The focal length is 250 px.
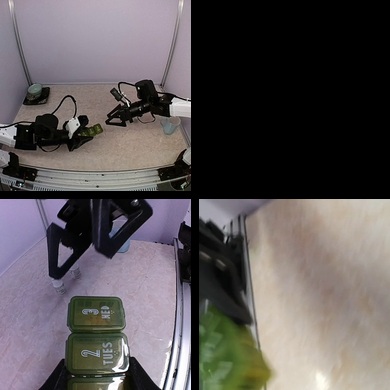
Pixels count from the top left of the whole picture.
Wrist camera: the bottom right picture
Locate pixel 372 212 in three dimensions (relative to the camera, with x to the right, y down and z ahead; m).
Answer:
(0.143, -0.148, 0.431)

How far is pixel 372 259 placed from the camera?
0.376m

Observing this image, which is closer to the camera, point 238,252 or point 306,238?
point 306,238

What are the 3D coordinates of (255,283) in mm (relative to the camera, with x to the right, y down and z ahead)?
(-78, -23, 498)

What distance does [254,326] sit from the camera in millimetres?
433

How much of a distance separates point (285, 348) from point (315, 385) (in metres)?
0.080

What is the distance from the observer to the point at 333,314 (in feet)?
1.187

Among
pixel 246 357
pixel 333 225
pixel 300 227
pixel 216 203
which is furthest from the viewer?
pixel 216 203

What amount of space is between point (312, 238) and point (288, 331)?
0.198 m

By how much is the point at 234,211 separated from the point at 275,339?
18.78 inches

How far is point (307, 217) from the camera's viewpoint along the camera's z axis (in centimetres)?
52.7

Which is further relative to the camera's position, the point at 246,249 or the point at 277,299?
the point at 246,249

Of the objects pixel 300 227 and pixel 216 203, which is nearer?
pixel 300 227

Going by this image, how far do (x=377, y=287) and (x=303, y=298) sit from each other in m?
0.121

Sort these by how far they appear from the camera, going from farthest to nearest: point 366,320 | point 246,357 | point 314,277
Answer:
point 314,277, point 366,320, point 246,357

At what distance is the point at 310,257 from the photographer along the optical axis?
0.454m

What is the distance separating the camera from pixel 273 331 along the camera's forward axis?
40.6 centimetres

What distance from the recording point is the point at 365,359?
0.300 m

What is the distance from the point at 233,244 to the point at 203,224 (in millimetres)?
148

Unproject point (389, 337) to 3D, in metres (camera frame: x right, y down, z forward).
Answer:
(0.119, 0.053, 0.298)

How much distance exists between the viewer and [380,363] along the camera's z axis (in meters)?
0.287

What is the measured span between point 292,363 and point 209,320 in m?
0.208

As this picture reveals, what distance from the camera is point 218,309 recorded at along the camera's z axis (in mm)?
162
